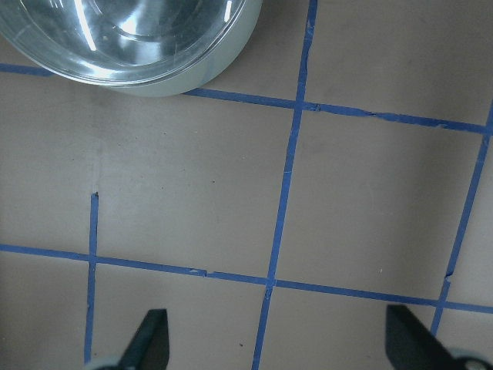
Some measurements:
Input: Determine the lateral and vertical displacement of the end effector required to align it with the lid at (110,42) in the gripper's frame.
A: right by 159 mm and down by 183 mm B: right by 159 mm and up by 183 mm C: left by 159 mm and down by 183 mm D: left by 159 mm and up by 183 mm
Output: D
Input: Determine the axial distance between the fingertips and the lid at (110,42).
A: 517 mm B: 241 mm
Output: B
